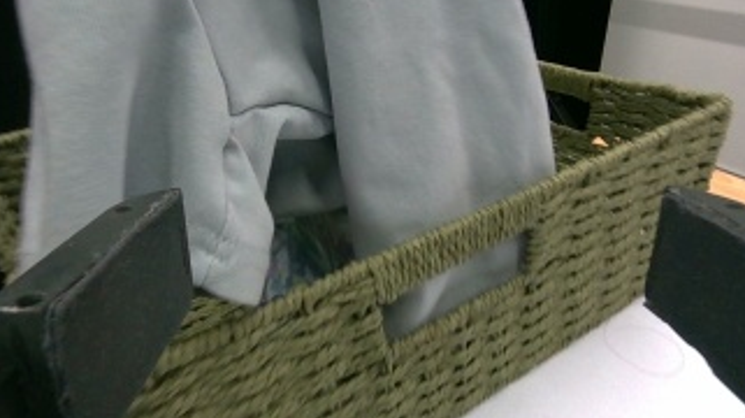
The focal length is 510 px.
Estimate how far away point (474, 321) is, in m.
0.230
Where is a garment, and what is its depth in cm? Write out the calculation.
Pixel: (407, 73)
Edge pixels: (31, 102), (546, 102)
Apparent span = 546 - 31 = 515 px
Real span ~ 18.9 cm
Depth = focal length * real span / apparent span = 510 * 18.9 / 515 = 18.7 cm
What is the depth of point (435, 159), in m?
0.204
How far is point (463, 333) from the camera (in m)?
0.227
